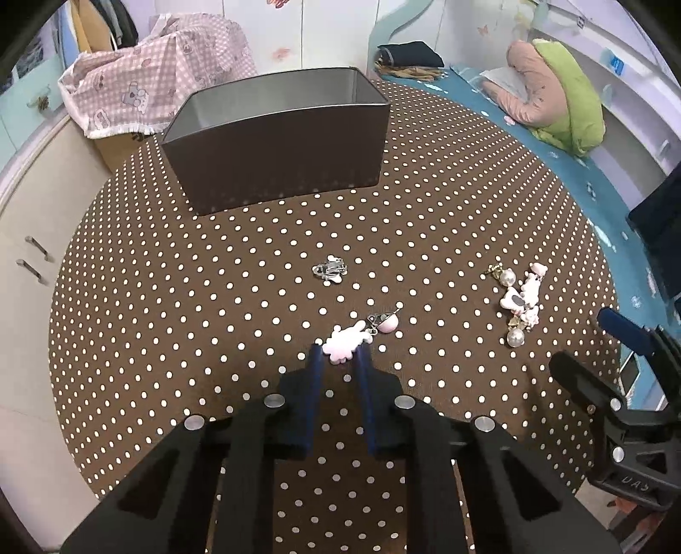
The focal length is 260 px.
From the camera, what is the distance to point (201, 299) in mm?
146

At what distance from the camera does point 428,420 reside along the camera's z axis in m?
0.065

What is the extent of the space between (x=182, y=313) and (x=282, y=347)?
0.069 metres

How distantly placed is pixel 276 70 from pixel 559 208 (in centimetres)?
155.5

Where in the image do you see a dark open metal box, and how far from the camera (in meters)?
(277,144), 0.142 meters

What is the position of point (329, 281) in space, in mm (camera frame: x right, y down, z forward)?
(-8, -3, 155)

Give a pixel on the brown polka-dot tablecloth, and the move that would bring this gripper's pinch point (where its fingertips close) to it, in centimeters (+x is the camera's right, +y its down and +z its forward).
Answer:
(212, 298), offset (-7.9, -2.7, 1.8)

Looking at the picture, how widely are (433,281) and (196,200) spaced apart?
17.3 centimetres

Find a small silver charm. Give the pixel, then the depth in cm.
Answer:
(330, 269), 15.6 cm

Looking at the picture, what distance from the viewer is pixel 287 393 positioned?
0.081 m

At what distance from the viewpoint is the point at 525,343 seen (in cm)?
13.9

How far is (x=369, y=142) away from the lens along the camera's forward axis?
156 mm

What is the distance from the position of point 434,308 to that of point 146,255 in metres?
0.208

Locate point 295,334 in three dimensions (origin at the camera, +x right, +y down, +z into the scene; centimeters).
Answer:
(-2.5, 2.6, 14.0)

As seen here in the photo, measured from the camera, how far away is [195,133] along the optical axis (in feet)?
0.385

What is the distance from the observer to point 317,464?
4.28 inches

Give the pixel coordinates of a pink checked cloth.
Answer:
(157, 72)

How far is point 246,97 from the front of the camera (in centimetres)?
17.7

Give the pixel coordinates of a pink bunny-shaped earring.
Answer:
(344, 339)

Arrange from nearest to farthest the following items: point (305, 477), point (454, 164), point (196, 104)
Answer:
point (305, 477) < point (196, 104) < point (454, 164)

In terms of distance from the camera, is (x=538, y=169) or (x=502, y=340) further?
(x=538, y=169)

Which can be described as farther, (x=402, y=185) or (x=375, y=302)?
(x=402, y=185)
